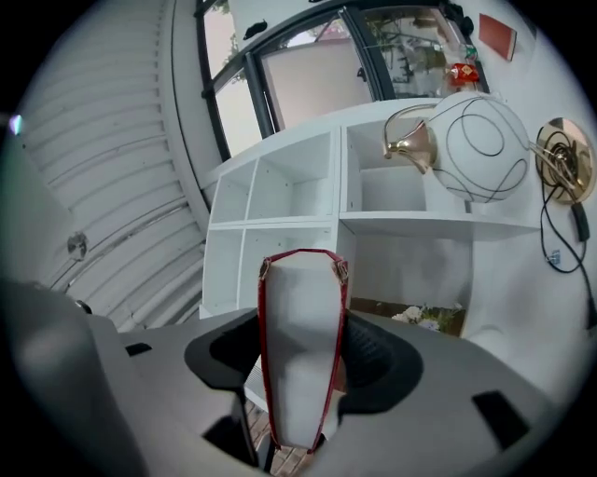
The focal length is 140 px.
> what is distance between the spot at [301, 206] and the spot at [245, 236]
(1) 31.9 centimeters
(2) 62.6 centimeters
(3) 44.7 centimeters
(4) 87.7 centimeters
1
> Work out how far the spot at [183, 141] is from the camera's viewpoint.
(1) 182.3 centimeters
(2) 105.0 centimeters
2
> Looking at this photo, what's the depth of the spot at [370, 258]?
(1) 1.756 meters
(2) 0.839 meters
2
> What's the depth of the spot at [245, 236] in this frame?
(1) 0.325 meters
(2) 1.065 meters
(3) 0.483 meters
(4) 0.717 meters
3
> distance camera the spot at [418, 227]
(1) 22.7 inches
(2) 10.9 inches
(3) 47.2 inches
2
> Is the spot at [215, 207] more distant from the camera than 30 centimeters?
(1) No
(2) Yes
2
